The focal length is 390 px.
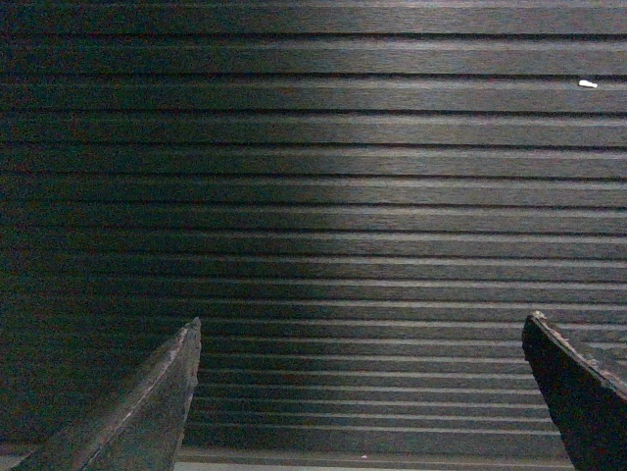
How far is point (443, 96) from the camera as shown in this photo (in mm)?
264

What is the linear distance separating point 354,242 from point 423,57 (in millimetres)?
146

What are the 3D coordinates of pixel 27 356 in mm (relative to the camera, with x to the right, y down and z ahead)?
(-293, 113, 390)

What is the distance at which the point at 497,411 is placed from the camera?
1.301 feet

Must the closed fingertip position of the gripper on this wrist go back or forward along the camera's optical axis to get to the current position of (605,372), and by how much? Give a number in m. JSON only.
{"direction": "back", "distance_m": 0.027}

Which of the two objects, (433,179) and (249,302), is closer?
(433,179)

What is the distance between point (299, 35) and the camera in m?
0.247

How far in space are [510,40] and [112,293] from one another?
1.238 ft

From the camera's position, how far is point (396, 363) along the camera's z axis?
1.329 feet

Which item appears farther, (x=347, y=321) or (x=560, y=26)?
(x=347, y=321)

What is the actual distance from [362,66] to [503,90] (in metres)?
0.095

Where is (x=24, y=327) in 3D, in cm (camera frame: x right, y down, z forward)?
(-29.3, 8.3, 38.5)

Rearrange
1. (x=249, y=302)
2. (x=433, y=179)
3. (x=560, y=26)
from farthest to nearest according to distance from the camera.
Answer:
(x=249, y=302), (x=433, y=179), (x=560, y=26)

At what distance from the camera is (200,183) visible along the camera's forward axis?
11.86 inches

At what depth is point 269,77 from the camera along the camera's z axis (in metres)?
0.261

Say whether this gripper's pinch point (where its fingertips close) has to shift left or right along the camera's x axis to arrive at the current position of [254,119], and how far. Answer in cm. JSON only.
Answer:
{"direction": "left", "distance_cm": 5.6}

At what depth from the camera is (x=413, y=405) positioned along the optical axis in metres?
0.404

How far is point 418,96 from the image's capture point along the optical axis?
26.4 cm

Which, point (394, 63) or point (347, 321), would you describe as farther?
point (347, 321)

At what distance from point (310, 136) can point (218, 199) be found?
0.288 feet

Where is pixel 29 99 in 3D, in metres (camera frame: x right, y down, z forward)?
(-0.205, -0.101, 0.275)

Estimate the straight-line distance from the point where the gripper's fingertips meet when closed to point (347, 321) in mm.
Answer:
281

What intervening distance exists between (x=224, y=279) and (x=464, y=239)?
209mm

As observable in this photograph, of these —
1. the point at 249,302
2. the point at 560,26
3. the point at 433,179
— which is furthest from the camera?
the point at 249,302

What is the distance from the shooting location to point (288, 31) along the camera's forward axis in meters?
0.245

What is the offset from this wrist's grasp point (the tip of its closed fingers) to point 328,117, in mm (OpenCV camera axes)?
(-4, -111, 172)

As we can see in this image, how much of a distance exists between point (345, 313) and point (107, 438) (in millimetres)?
314
